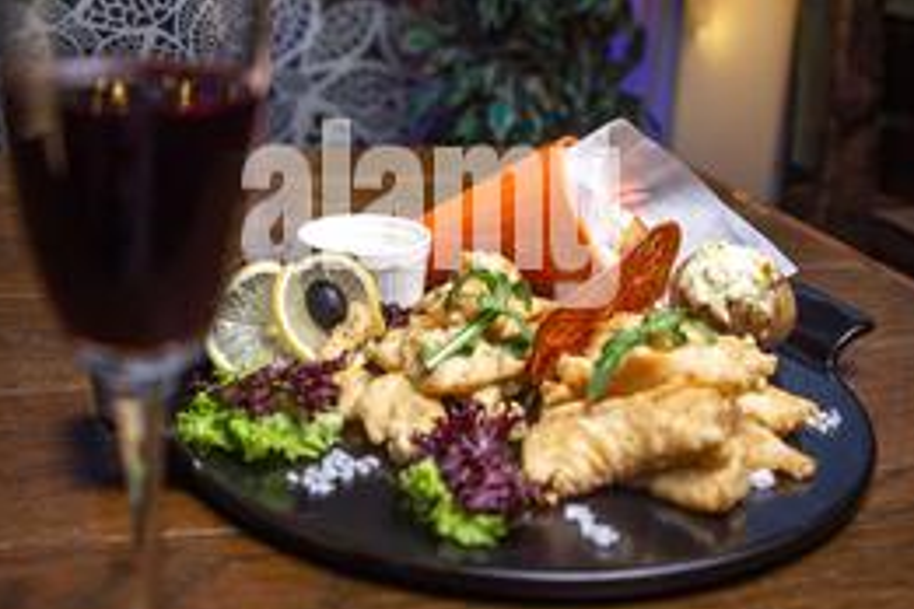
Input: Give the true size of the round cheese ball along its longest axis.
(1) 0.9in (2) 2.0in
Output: 2
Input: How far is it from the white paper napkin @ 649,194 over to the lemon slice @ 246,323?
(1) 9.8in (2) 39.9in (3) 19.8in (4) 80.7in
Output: 1
